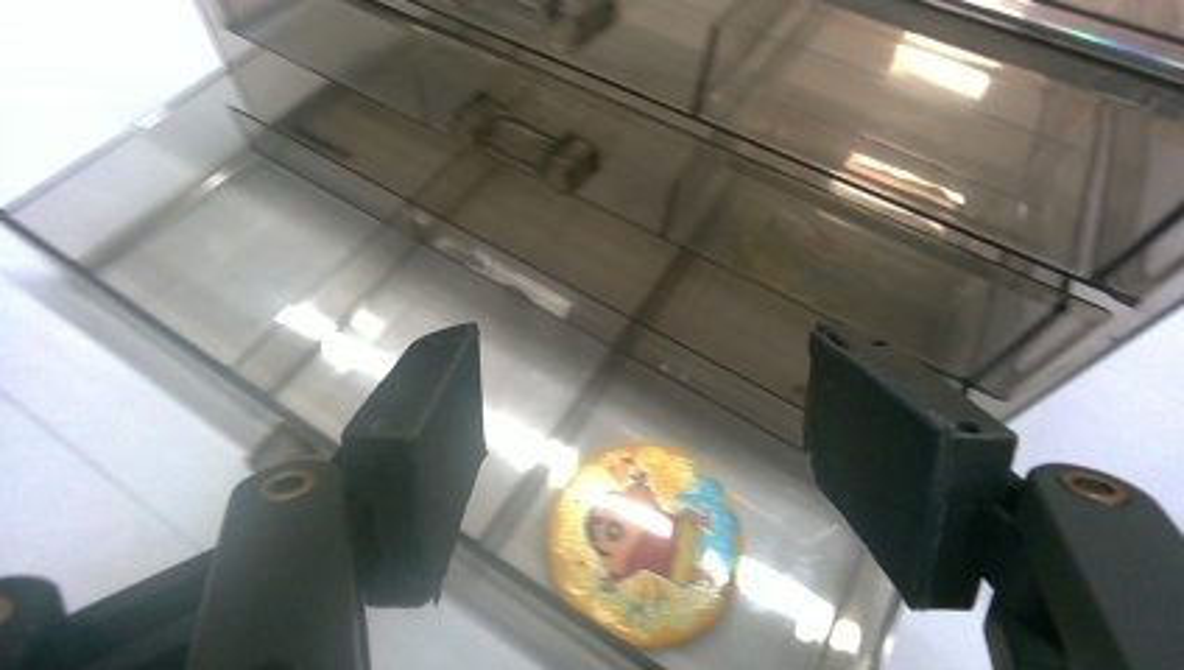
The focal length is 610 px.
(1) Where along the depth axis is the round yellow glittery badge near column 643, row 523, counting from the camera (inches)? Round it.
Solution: It's 6 in away.
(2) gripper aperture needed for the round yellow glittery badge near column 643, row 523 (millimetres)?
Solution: Approximately 44 mm.
